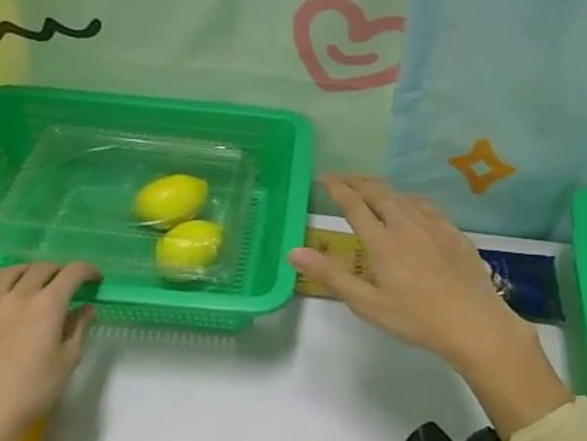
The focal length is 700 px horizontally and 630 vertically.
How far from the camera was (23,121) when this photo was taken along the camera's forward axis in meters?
0.725

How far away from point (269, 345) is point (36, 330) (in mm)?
235

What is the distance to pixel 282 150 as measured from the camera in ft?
2.300

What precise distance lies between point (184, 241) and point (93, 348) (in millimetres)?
134

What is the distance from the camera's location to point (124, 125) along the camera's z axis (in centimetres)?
70.8

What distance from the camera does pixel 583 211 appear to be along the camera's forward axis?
25.18 inches

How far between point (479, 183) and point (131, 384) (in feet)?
1.264

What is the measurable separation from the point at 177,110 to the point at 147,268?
0.180 meters

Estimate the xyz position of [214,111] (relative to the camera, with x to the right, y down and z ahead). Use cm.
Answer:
(-8.1, -12.6, 71.6)

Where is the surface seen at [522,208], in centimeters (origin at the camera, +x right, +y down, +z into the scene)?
(23.2, -1.4, 70.9)

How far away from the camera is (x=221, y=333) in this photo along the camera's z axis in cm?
64.6

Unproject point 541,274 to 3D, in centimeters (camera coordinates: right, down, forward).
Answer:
(24.1, 5.8, 68.7)

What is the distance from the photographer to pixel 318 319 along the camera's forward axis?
0.669 metres

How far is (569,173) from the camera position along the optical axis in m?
0.685

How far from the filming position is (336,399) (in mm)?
600

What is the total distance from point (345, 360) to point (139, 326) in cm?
18.9

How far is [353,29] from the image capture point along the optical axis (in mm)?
614
